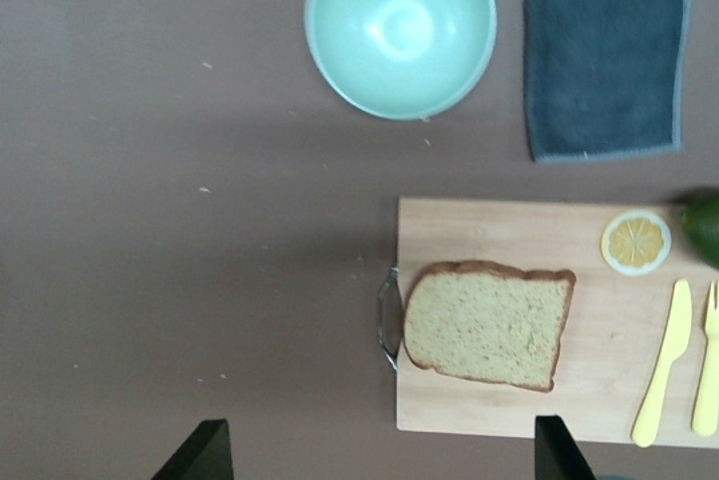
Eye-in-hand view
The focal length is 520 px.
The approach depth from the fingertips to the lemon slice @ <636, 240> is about 27.9 cm.
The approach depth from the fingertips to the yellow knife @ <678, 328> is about 29.2 cm.
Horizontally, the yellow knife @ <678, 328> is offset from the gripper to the right.
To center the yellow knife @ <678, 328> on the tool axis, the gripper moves 24.7 cm right and 5.8 cm down.
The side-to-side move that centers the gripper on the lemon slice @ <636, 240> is 20.0 cm right.
